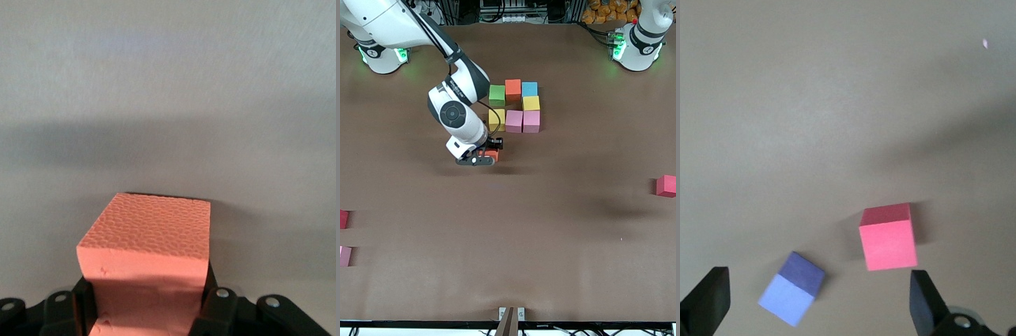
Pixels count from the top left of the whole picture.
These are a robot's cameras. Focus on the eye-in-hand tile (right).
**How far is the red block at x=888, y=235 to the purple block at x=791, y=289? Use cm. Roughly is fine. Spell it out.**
Fifteen centimetres.

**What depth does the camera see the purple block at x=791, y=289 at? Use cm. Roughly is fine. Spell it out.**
Forty centimetres.

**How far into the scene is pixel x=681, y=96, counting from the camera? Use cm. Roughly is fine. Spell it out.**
Forty-two centimetres.

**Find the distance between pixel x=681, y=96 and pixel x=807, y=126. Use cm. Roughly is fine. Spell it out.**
Nineteen centimetres.

